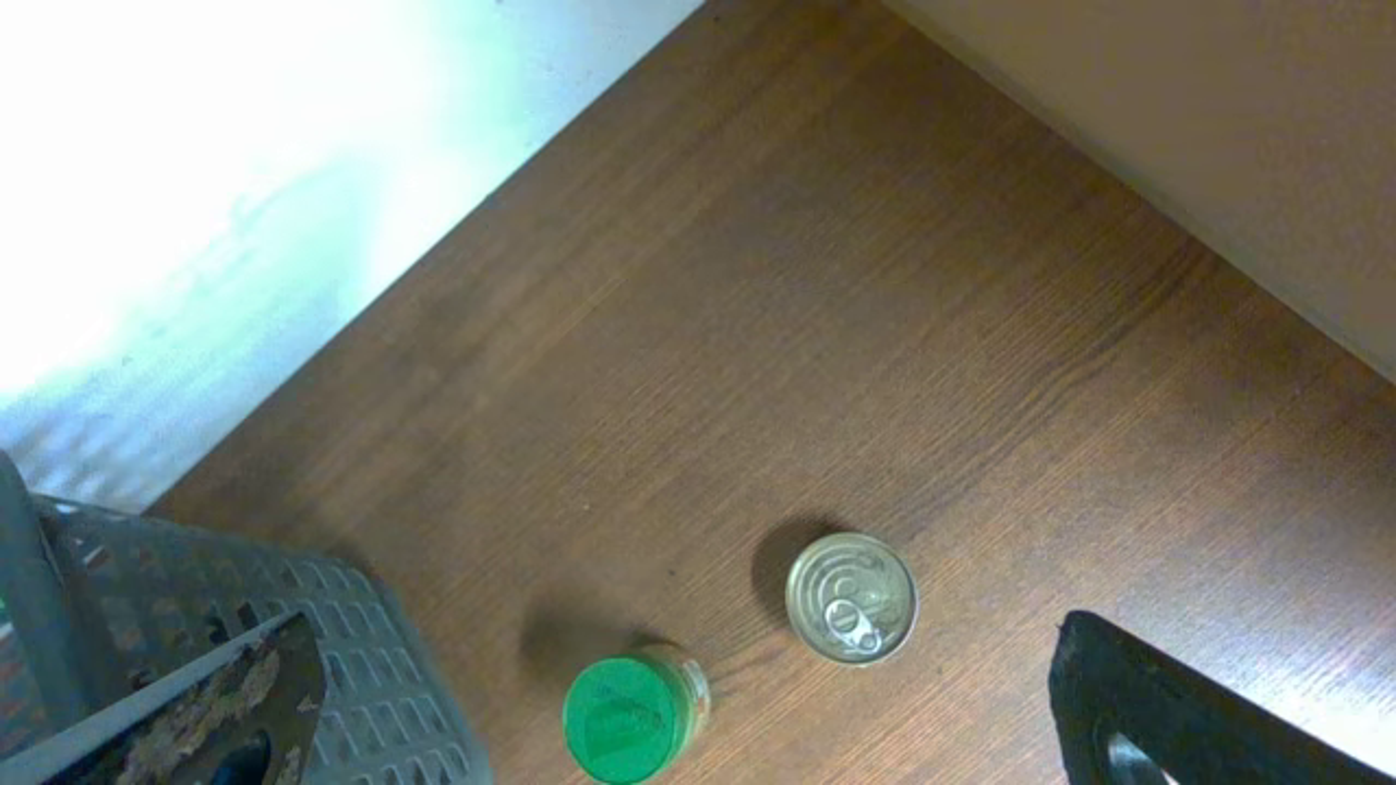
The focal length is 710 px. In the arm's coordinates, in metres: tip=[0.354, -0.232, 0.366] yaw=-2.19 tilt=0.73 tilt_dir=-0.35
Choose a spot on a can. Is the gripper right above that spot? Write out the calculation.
Can: at (849, 598)
Where the gripper would land: (828, 599)
Error right in the image ~ 0.013 m
Error up in the image ~ 0.001 m
Image right, in the arm's axes = (cos(yaw), sin(yaw)) = (cos(-2.19), sin(-2.19)) = (-0.580, -0.814)
Image up, in the arm's axes = (-sin(yaw), cos(yaw)) = (0.814, -0.580)
Move = error right * image right + error up * image up = 0.013 * (-0.580, -0.814) + 0.001 * (0.814, -0.580) = (-0.007, -0.011) m
Goal = tip + move = (0.354, -0.232) + (-0.007, -0.011) = (0.347, -0.243) m
Length of the move = sqrt((-0.007)**2 + (-0.011)**2) = 0.013 m
Lined up (within 0.02 m)? 0.013 < 0.02, so yes
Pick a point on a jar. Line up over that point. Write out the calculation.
Jar: at (629, 714)
Where the gripper would land: (828, 599)
Error right in the image ~ -0.105 m
Error up in the image ~ -0.060 m
Image right, in the arm's axes = (cos(yaw), sin(yaw)) = (cos(-2.19), sin(-2.19)) = (-0.580, -0.814)
Image up, in the arm's axes = (-sin(yaw), cos(yaw)) = (0.814, -0.580)
Move = error right * image right + error up * image up = -0.105 * (-0.580, -0.814) + (-0.060) * (0.814, -0.580) = (0.012, 0.120) m
Goal = tip + move = (0.354, -0.232) + (0.012, 0.120) = (0.366, -0.112) m
Length of the move = sqrt(0.012**2 + 0.120**2) = 0.121 m
Lined up to begin with (within 0.02 m)? 0.121 >= 0.02, so no
